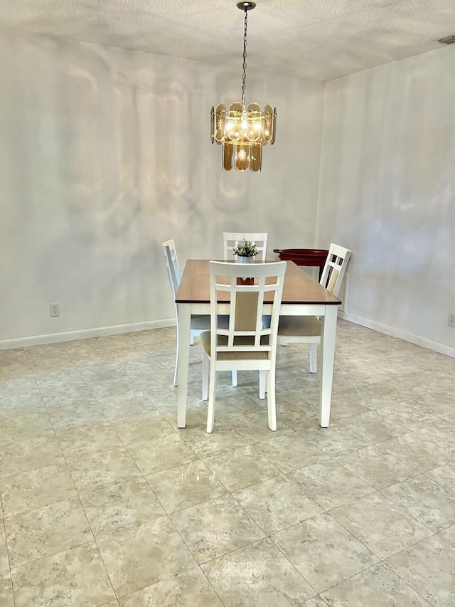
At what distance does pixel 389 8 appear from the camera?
2.90 metres

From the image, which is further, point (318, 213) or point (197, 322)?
point (318, 213)

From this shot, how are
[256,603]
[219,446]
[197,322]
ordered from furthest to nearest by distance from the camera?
[197,322] → [219,446] → [256,603]

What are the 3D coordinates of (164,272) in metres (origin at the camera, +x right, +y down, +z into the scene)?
(-0.62, -0.31, 4.49)

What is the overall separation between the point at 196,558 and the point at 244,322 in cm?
114

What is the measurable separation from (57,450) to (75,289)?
2007 millimetres

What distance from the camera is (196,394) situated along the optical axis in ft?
10.0

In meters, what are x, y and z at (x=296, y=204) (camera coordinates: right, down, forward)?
(0.78, -1.11, 5.09)

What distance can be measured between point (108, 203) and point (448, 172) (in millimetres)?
2934

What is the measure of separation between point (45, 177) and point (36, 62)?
881mm

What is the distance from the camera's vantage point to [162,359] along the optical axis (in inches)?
145

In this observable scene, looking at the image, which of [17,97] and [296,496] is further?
[17,97]

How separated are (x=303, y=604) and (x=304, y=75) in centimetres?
467

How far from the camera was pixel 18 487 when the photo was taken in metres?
2.05

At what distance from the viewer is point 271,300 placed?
247cm

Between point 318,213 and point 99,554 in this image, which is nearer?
point 99,554

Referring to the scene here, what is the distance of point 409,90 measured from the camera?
13.2 feet

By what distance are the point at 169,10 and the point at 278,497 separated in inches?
119

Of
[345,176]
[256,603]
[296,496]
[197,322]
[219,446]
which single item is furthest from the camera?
[345,176]

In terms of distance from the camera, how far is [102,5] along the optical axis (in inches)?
116

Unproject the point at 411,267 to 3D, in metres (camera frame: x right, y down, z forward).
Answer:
(1.70, -0.33, 4.18)

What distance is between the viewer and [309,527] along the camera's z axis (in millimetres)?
1836

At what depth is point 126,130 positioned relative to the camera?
4.05 metres
